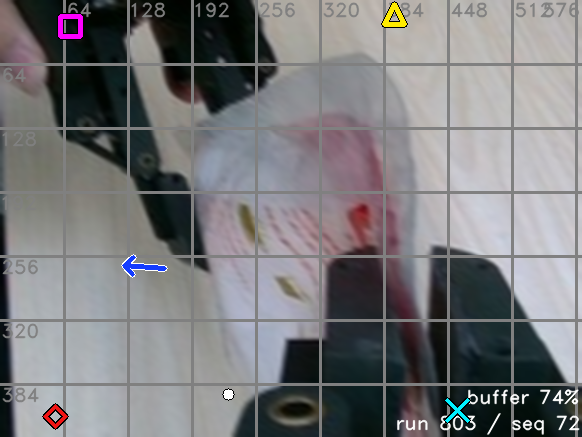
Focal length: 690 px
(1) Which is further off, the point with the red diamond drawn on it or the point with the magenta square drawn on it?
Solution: Checking the point with the red diamond drawn on it against the point with the magenta square drawn on it, the farther from the camera turns out to be the point with the red diamond drawn on it.
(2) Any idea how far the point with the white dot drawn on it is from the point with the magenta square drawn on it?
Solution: The Euclidean distance from the point with the white dot drawn on it to the point with the magenta square drawn on it measures 162 millimetres.
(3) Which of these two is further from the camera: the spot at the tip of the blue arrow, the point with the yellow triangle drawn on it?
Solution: In this photo, of the spot at the tip of the blue arrow and the point with the yellow triangle drawn on it, the more distant one is the point with the yellow triangle drawn on it.
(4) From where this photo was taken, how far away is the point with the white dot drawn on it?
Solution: From the lens, the point with the white dot drawn on it is about 300 millimetres away.
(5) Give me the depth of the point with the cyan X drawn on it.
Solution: The point with the cyan X drawn on it lies at roughly 79 millimetres from the camera.
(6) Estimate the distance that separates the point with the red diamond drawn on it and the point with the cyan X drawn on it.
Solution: The Euclidean distance from the point with the red diamond drawn on it to the point with the cyan X drawn on it measures 261 millimetres.
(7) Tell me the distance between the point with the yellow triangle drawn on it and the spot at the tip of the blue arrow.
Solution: The spot at the tip of the blue arrow lies at a distance from the point with the yellow triangle drawn on it of about 224 millimetres.
